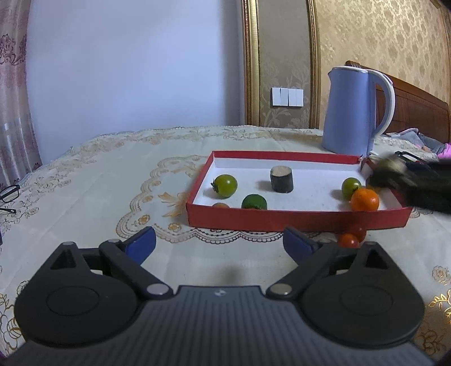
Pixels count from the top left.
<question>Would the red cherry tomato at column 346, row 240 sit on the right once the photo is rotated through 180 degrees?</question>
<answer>no</answer>
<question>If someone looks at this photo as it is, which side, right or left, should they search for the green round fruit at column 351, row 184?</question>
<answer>right</answer>
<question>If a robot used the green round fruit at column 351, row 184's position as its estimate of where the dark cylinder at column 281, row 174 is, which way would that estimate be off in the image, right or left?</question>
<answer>right</answer>
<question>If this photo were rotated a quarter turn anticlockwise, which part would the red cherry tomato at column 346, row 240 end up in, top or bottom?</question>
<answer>top</answer>
